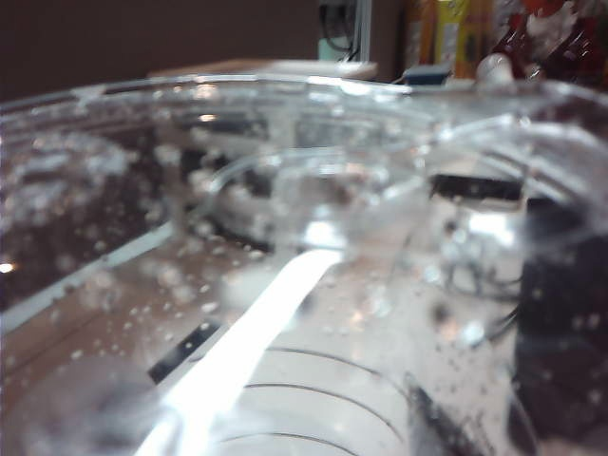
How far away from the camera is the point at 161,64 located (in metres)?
0.39

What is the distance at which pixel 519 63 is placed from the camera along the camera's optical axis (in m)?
0.78

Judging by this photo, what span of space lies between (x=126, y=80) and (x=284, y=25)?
0.844ft

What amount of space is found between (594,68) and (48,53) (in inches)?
32.14

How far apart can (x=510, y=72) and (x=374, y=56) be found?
0.813 feet

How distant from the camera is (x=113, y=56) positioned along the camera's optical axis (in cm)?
34.1

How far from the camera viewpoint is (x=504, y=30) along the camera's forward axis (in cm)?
76.3

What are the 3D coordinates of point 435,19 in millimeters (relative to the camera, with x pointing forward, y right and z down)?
(808, 230, -391)

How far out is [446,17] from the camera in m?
0.79

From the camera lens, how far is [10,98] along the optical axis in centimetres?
28.1

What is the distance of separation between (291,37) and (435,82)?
25.9 centimetres

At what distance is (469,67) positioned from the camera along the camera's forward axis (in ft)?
2.65

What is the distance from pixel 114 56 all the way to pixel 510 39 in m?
0.69

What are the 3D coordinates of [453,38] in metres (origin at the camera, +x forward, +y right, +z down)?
(0.799, 0.261, -0.352)

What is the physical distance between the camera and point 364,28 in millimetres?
762

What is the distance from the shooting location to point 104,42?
330 millimetres

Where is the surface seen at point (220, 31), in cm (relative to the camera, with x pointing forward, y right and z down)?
(44.2, -9.3, -20.1)
